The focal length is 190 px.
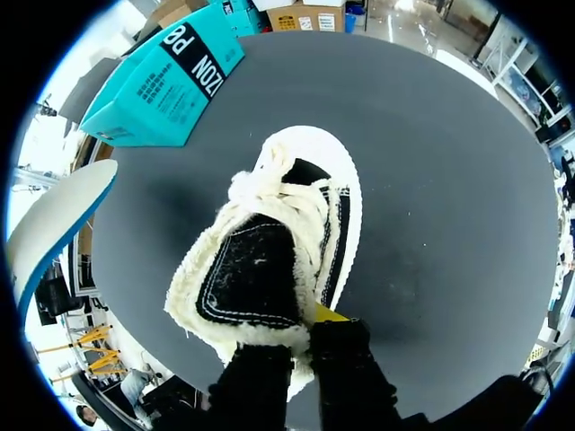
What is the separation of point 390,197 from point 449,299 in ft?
0.459

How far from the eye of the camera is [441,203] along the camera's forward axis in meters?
0.168

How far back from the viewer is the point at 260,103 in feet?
0.699

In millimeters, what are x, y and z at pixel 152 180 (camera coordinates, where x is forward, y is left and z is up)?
(231, 241, 78)

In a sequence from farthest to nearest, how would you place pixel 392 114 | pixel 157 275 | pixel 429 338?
pixel 157 275, pixel 392 114, pixel 429 338

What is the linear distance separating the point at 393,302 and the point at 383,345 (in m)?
0.052

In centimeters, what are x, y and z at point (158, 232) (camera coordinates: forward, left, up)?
(21.8, 20.5, -0.5)

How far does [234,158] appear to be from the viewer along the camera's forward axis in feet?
0.683

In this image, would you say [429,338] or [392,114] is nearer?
[429,338]

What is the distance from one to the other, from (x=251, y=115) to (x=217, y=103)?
7.8 centimetres

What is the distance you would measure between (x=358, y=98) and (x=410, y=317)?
0.270 m

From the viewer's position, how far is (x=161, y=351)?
20.4 cm

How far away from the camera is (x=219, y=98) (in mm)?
227

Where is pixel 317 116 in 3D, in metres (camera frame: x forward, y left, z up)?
(0.199, -0.021, 0.136)

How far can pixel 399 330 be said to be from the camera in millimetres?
162

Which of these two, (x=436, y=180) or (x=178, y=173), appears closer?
(x=436, y=180)

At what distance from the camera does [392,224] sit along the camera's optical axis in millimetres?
175

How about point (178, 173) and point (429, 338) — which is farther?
point (178, 173)

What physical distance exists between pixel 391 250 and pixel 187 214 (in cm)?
24.2

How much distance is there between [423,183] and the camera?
0.569ft

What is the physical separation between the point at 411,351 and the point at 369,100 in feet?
1.029

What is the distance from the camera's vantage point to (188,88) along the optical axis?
17.5cm

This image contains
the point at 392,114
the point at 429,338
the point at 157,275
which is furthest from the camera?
the point at 157,275
